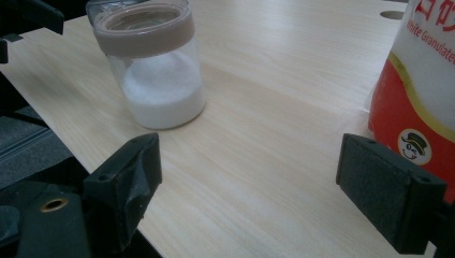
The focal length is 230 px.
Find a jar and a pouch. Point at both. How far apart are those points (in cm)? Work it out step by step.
Jar: pixel (156, 65), depth: about 18.4 cm
Pouch: pixel (416, 85), depth: about 13.4 cm
Gap across the image: about 16.8 cm
Depth gap = 18.4 - 13.4 = 5.0 cm
Total distance = sqrt(gap across the image^2 + depth gap^2) = sqrt(16.8^2 + 5.0^2) = 17.5 cm
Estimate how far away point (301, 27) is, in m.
0.378
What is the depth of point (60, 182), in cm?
29.4
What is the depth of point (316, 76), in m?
0.272
